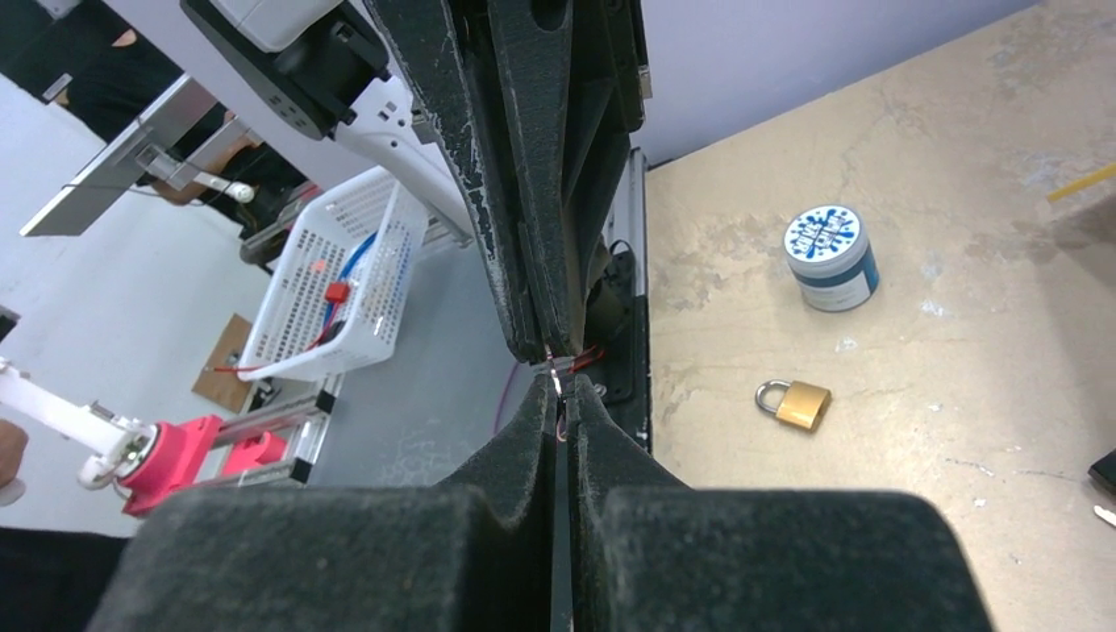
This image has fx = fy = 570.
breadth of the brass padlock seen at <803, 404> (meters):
0.035
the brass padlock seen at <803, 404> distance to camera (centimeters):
45.4
